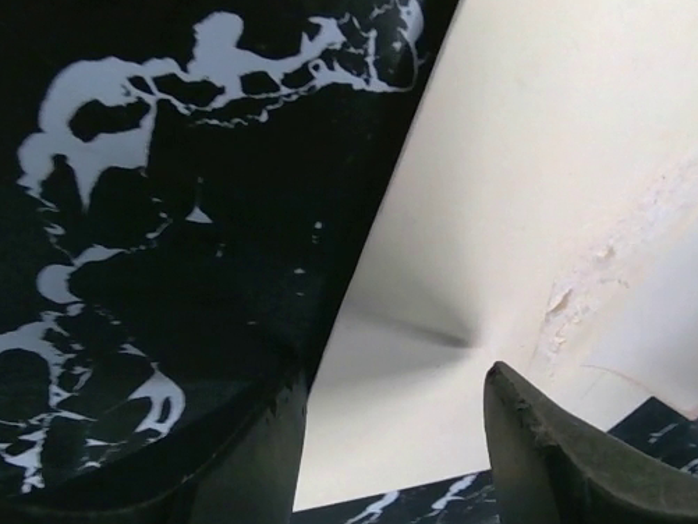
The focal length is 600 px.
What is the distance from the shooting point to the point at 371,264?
129 millimetres

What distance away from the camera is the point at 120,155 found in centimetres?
9.7

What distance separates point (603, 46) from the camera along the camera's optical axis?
10.3 centimetres

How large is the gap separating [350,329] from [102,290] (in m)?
0.054

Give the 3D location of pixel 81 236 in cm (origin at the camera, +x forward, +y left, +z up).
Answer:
(10.6, 4.5, 0.4)

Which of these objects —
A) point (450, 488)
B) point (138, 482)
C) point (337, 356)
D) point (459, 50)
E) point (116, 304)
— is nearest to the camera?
point (138, 482)

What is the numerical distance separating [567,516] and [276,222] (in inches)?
2.79

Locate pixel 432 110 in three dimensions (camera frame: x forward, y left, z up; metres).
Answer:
(0.105, -0.015, 0.026)

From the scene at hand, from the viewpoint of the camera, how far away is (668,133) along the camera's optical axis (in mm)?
121

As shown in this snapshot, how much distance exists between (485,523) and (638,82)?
0.237 m

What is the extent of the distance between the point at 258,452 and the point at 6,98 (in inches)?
2.51

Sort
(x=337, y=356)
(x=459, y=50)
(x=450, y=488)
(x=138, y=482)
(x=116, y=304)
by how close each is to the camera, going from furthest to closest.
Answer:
(x=450, y=488)
(x=337, y=356)
(x=116, y=304)
(x=459, y=50)
(x=138, y=482)

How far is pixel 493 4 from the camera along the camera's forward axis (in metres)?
0.094

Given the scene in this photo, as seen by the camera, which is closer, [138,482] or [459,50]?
[138,482]

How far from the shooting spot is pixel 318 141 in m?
0.104

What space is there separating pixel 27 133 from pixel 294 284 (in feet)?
0.182

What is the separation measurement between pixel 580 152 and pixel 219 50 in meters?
0.072

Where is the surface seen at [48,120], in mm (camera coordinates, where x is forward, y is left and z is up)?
(90, 43, 20)

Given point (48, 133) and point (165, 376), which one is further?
point (165, 376)

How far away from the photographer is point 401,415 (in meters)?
0.178

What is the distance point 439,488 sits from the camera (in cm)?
23.4

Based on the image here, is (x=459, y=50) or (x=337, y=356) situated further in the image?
(x=337, y=356)

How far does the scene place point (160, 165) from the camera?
0.100 m
